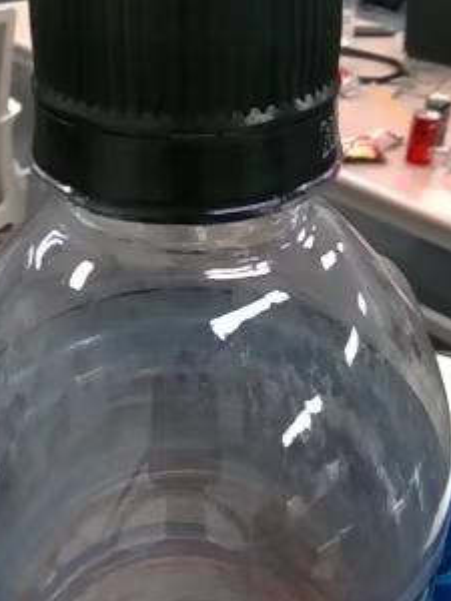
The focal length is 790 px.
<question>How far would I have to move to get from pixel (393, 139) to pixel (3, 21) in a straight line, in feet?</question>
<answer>Roughly 2.9 feet.</answer>
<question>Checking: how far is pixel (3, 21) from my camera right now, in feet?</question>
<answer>Around 5.4 feet.</answer>
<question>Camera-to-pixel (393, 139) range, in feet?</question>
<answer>The depth is 5.2 feet.</answer>
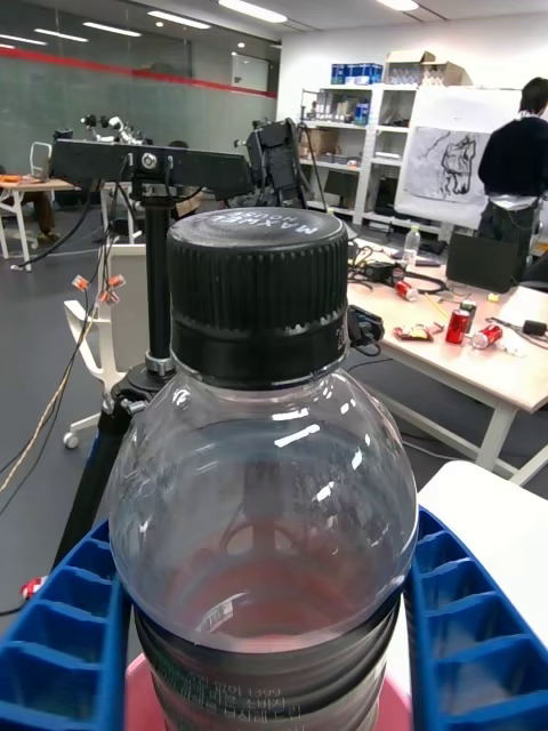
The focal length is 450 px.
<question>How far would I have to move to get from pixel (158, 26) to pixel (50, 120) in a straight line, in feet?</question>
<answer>Roughly 6.8 feet.</answer>
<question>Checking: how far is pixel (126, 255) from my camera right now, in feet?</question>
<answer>Around 4.9 feet.</answer>
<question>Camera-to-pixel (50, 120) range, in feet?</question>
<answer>The depth is 19.1 feet.</answer>
